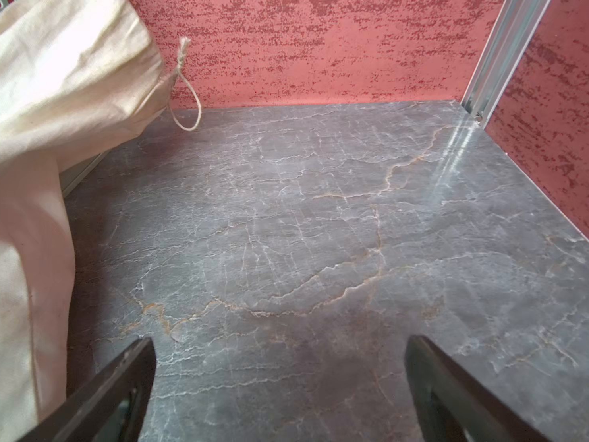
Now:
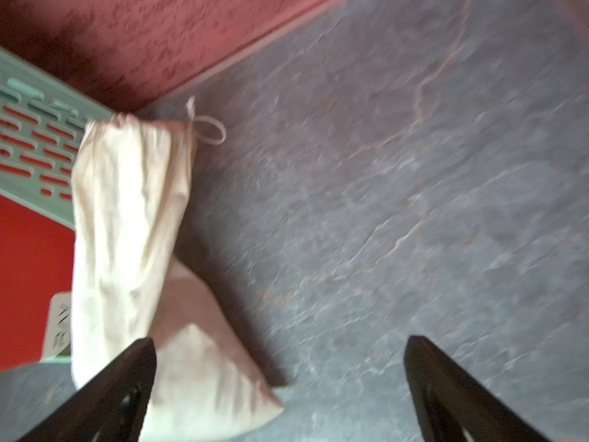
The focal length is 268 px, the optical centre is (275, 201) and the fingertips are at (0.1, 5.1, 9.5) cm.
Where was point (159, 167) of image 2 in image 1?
[118, 53]
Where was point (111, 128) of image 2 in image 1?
out of view
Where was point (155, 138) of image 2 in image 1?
[133, 27]
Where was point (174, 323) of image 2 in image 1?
out of view
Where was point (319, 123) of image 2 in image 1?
[293, 164]
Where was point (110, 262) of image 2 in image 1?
out of view
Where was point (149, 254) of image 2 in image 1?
[35, 124]
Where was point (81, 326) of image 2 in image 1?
out of view
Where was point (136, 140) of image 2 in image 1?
[113, 8]
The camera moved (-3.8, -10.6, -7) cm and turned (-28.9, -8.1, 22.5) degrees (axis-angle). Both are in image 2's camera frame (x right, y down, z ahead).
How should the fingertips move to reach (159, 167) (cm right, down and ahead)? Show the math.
Same point in image 1: (118, 53)
Lens distortion: small
With the camera's turn undone = (118, 53) rotated by (28.9, 8.1, -22.5) degrees = (19, -63)
Disparity in y = -63 - 167 = -230 px
Pixels from centre = -63 - 201 = -264 px
Depth = (focal length * move down - pixels from centre * move ahead) / disparity = (268 * (-10.6) - (-264) * (-7)) / (-230) = (-2840.8 - 1848) / (-230) = -4688.8 / (-230) = 20.4 cm
Right of the camera ~ -8.9 cm
Down from the camera ~ -2.4 cm
From the fingertips = (right, down, depth) - fingertips = (-8.9, -2.4, 20.4) - (0.1, 5.1, 9.5) = (-9.0, -7.5, 10.9) cm
Between the fingers? no
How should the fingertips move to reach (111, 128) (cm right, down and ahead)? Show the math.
Same point in image 1: out of view, so can't triangulate
Depth ~ 18.7 cm
Right of the camera ~ -11.5 cm
Down from the camera ~ -4.7 cm
From the fingertips = (right, down, depth) - fingertips = (-11.5, -4.7, 18.7) - (0.1, 5.1, 9.5) = (-11.6, -9.8, 9.2) cm
Between the fingers? no
